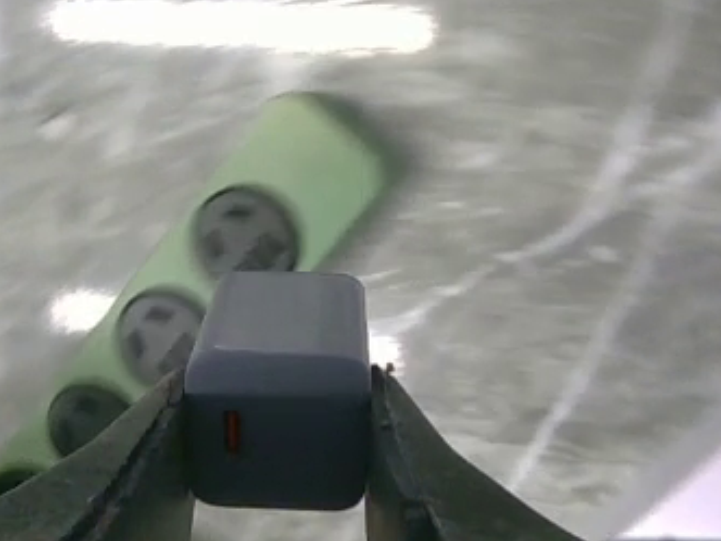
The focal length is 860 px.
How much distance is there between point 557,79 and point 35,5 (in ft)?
0.618

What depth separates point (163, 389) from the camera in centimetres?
12.9

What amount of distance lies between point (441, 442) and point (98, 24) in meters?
0.248

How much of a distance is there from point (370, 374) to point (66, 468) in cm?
4.9

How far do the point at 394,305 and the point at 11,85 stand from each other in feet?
0.549

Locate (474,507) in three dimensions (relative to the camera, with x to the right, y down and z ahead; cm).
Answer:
(1.1, 2.4, 8.7)

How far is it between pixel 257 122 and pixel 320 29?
0.127 ft

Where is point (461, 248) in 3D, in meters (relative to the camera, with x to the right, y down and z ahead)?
(0.034, -0.007, 0.291)

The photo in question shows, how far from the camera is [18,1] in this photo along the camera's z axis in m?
0.310

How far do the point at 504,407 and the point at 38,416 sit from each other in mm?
169

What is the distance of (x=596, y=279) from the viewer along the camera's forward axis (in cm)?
28.3

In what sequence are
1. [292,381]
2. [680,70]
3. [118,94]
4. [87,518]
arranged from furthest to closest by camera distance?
[118,94] → [680,70] → [292,381] → [87,518]

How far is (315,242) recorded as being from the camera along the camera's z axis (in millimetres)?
275

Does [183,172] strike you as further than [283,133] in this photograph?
Yes

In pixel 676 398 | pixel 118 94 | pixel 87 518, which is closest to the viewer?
pixel 87 518

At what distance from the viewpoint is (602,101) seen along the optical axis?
0.886ft

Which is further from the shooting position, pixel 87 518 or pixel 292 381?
pixel 292 381

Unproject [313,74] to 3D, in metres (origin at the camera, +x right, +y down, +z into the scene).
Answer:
(-0.016, -0.066, 0.290)

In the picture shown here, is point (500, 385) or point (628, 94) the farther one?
point (500, 385)

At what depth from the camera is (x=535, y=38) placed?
0.270 meters

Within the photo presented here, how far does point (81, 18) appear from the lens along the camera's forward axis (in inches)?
12.02

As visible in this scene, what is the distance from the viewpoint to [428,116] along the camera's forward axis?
284 millimetres

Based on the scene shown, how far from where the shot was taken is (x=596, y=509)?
300 mm
